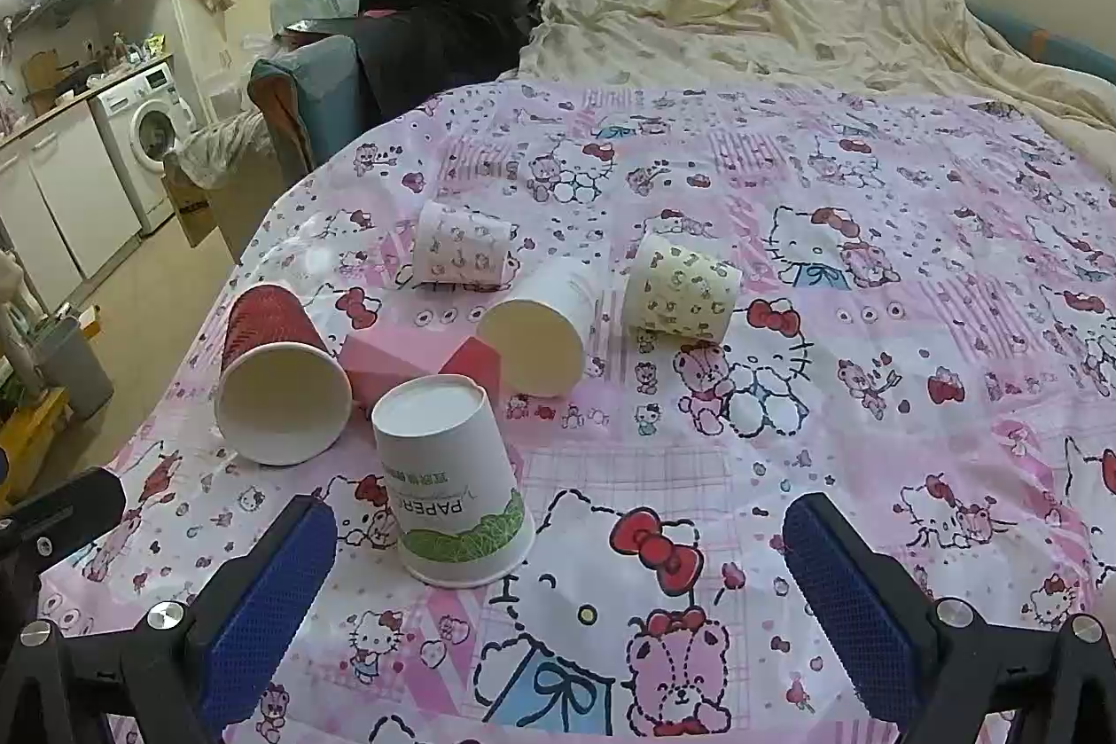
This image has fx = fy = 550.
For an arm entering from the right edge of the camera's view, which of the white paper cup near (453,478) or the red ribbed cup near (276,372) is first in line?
The white paper cup
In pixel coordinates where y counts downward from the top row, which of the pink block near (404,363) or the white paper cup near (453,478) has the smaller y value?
The pink block
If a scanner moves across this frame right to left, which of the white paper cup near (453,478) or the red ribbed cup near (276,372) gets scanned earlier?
The white paper cup
